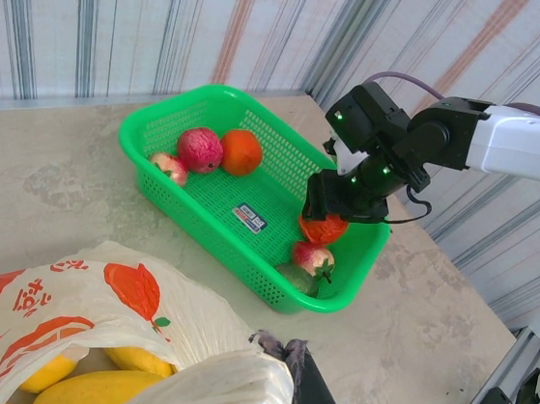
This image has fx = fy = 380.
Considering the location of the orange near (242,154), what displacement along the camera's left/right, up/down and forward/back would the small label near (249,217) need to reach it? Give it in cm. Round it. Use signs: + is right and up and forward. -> (-1, 10, -1)
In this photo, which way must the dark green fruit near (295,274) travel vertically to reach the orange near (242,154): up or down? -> up
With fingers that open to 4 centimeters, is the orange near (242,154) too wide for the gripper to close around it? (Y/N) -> Y
